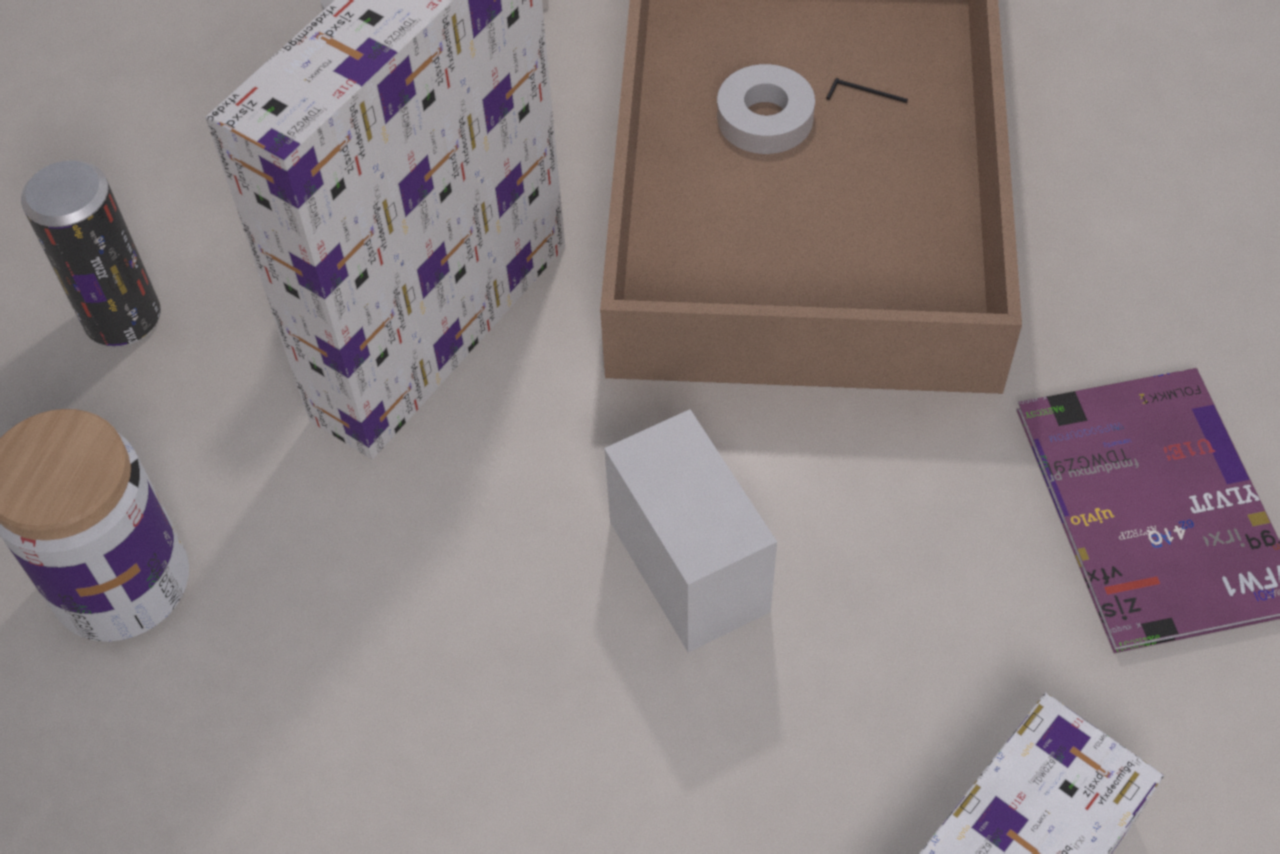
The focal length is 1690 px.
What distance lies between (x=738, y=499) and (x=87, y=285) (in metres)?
0.444

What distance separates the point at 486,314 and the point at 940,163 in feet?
1.136

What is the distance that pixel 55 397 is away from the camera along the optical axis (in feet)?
3.657

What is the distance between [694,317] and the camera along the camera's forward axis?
1050mm

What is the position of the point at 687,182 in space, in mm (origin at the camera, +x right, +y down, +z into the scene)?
(34, -174, 1200)

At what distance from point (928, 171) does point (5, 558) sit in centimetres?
67.2

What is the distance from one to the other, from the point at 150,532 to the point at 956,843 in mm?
477

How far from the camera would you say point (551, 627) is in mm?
1014

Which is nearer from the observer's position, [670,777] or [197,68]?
[670,777]

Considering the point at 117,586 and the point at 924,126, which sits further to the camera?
the point at 924,126

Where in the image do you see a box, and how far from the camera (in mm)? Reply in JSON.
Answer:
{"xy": [394, 195], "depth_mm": 949}

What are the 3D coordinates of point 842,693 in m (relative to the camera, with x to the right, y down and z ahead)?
(0.118, 0.156, 0.986)

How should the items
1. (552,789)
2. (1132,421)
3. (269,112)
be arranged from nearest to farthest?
1. (269,112)
2. (552,789)
3. (1132,421)

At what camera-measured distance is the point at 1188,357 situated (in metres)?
1.111

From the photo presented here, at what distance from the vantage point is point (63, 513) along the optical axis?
2.975ft

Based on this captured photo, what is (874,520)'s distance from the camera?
1.049 metres

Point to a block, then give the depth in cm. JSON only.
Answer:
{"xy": [690, 530], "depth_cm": 94.9}

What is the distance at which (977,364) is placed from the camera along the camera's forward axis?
1.073 meters

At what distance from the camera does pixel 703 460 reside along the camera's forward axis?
97.4cm
